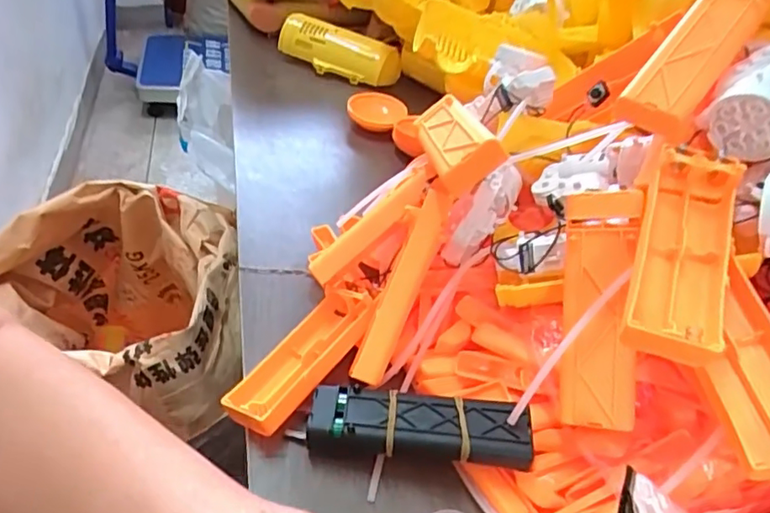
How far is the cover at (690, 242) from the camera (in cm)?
24.5
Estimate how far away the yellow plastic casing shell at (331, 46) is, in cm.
62.1
